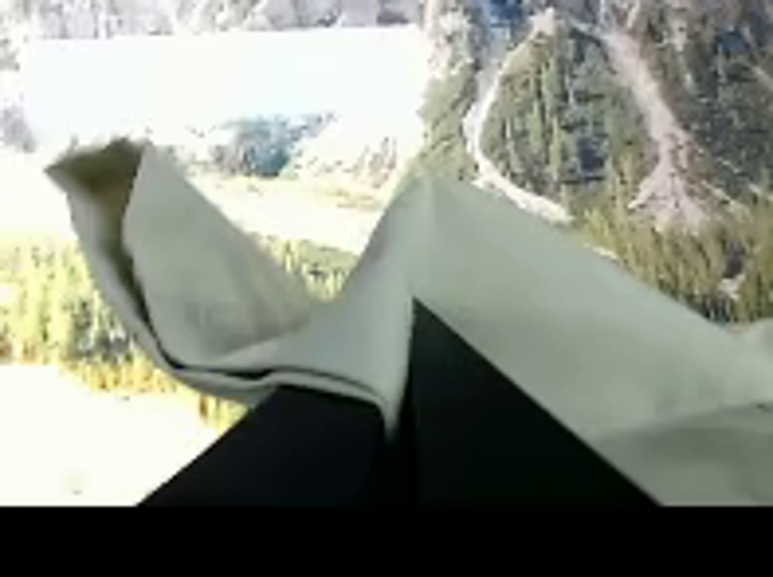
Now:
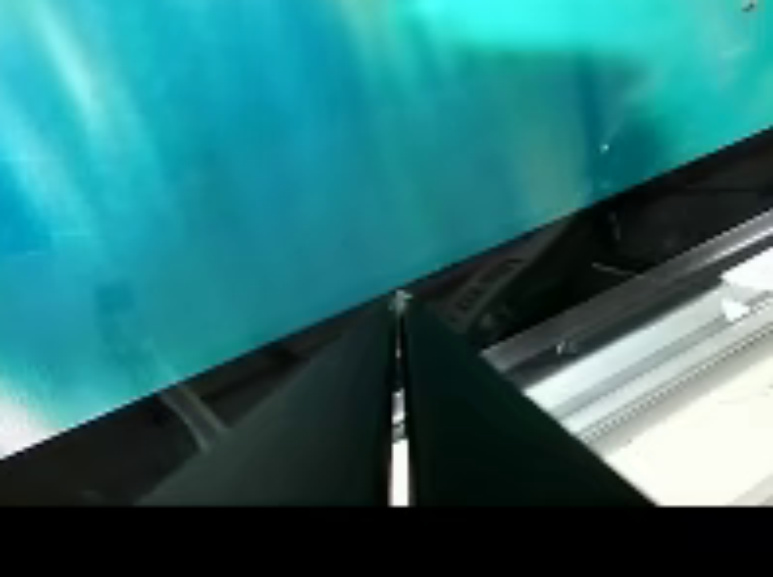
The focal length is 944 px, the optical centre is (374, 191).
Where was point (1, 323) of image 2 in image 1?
out of view
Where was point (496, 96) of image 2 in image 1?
out of view
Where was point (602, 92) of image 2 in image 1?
out of view
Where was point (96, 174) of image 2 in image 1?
out of view
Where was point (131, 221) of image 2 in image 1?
out of view
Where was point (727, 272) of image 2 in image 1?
out of view
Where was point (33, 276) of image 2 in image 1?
out of view
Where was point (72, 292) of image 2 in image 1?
out of view
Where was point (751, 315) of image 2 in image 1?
out of view
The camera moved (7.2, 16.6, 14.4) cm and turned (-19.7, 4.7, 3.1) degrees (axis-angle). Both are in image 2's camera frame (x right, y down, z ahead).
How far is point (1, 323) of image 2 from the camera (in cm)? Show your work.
Match in image 1: out of view, so can't triangulate
Depth ≈ 29.9 cm
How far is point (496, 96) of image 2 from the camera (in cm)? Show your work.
Match in image 1: out of view, so can't triangulate
Depth ≈ 37.7 cm
